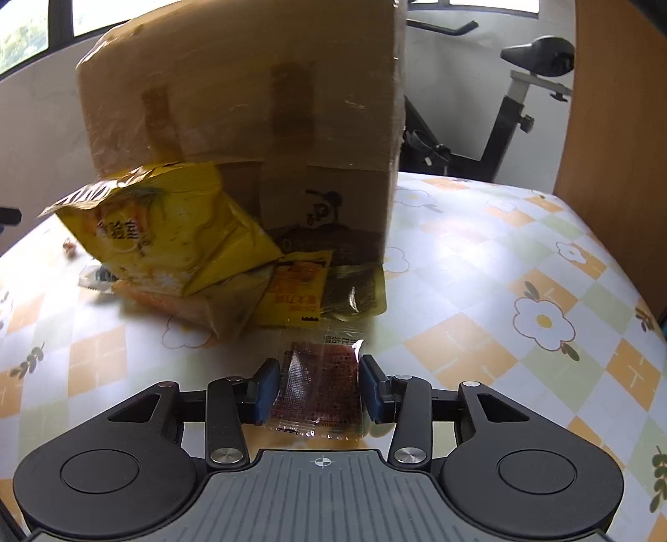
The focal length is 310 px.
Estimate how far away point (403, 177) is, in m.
0.411
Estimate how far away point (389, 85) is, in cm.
15.0
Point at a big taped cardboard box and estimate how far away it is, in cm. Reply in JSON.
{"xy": [288, 94], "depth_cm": 16.4}
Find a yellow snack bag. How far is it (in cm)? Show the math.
Location: (290, 302)
Opposite edges: (269, 283), (323, 293)
Size in the image = √((323 - 269)² + (293 - 283)²) = 55 px
True size ≈ 3.8 cm
Distance = focal length · true size / size in the image = 310 · 3.8 / 55 = 21.4 cm
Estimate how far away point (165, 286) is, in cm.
17.1
